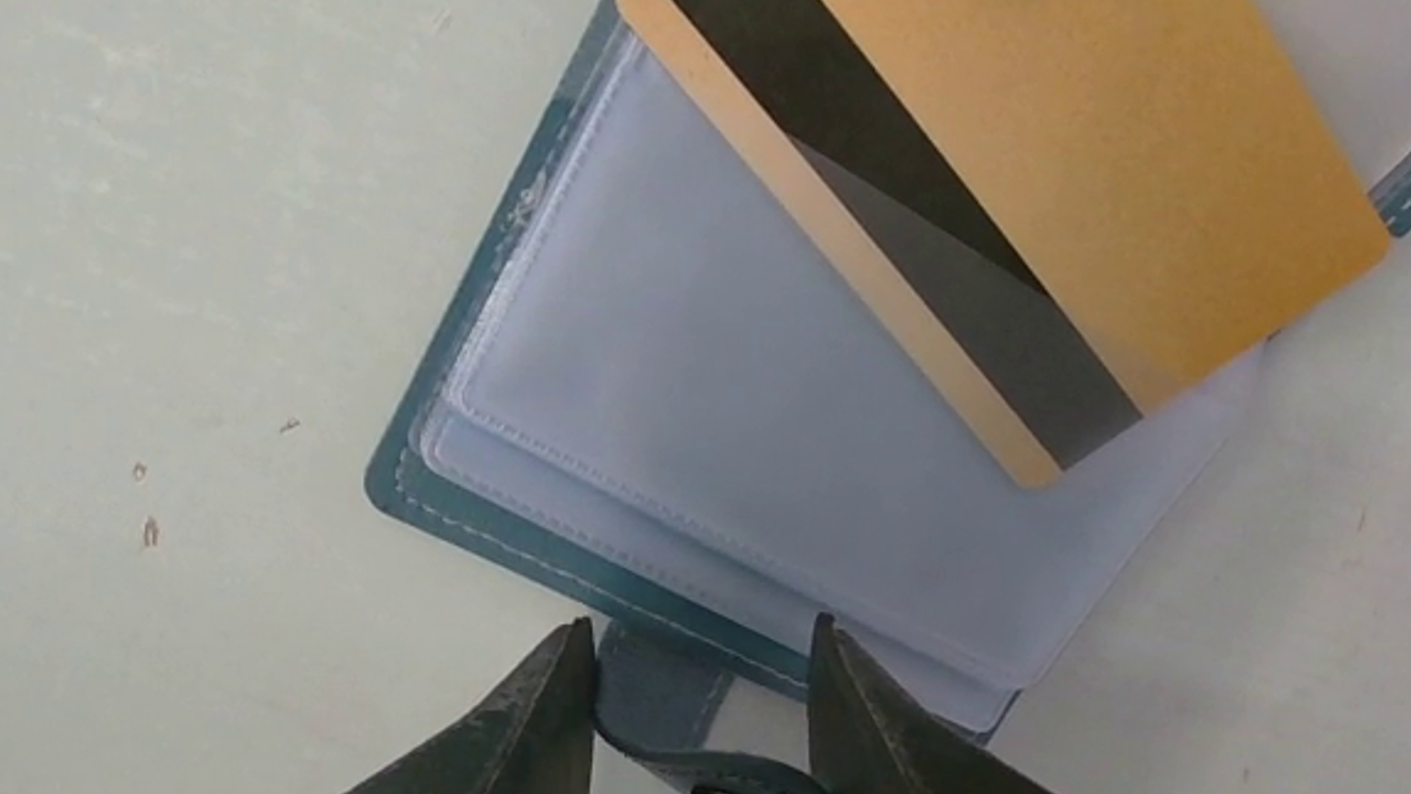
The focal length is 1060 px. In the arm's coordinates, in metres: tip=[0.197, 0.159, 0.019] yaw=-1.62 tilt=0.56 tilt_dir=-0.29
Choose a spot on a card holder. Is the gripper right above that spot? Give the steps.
Card holder: pixel (716, 401)
Spot straight below the gripper: (694, 632)
Error right in the image ~ 0.002 m
Error up in the image ~ 0.035 m
Image right, in the arm's axes = (cos(yaw), sin(yaw)) = (cos(-1.62), sin(-1.62)) = (-0.049, -0.999)
Image up, in the arm's axes = (-sin(yaw), cos(yaw)) = (0.999, -0.049)
Move = error right * image right + error up * image up = 0.002 * (-0.049, -0.999) + 0.035 * (0.999, -0.049) = (0.035, -0.004) m
Goal = tip + move = (0.197, 0.159) + (0.035, -0.004) = (0.232, 0.155) m
Distance to move = sqrt(0.035**2 + (-0.004)**2) = 0.035 m
Lined up (within 0.02 m)? 0.035 >= 0.02, so no
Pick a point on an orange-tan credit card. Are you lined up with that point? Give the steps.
Orange-tan credit card: pixel (1134, 156)
Spot straight below the gripper: (694, 632)
Error right in the image ~ 0.051 m
Error up in the image ~ 0.065 m
Image right, in the arm's axes = (cos(yaw), sin(yaw)) = (cos(-1.62), sin(-1.62)) = (-0.049, -0.999)
Image up, in the arm's axes = (-sin(yaw), cos(yaw)) = (0.999, -0.049)
Move = error right * image right + error up * image up = 0.051 * (-0.049, -0.999) + 0.065 * (0.999, -0.049) = (0.062, -0.054) m
Goal = tip + move = (0.197, 0.159) + (0.062, -0.054) = (0.259, 0.105) m
Distance to move = sqrt(0.062**2 + (-0.054)**2) = 0.082 m
Lined up (within 0.02 m)? 0.082 >= 0.02, so no
